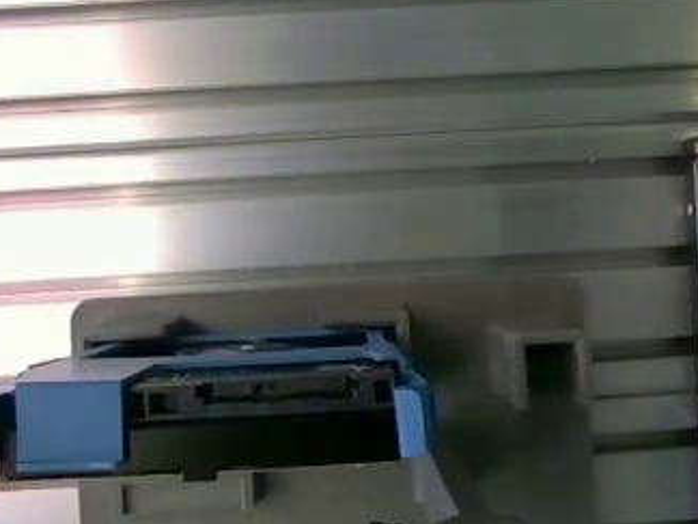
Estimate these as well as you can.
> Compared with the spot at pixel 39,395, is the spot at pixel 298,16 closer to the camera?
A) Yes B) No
B)
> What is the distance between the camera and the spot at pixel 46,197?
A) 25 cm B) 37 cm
B)
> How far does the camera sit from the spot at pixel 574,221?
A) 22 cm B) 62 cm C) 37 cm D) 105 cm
C)
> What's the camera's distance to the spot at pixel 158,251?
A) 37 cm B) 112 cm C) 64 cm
A)
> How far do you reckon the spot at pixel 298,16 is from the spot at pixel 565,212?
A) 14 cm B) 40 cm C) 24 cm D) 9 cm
A)
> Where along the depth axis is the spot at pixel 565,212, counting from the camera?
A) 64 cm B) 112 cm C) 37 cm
C)
